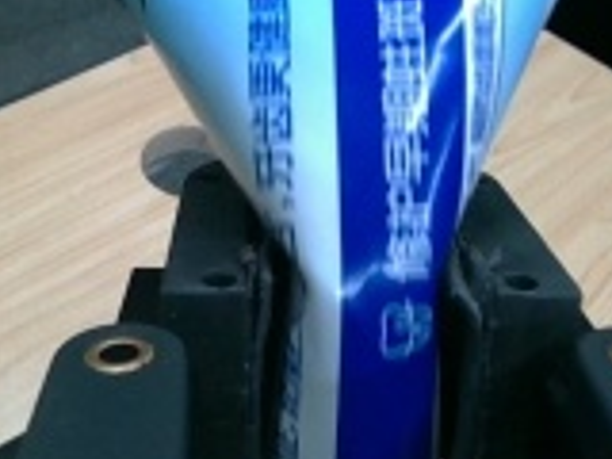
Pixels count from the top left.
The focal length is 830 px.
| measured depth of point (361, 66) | 78 mm. |
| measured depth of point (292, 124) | 80 mm. |
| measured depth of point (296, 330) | 85 mm. |
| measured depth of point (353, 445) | 86 mm. |
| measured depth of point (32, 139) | 389 mm. |
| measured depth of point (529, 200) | 413 mm. |
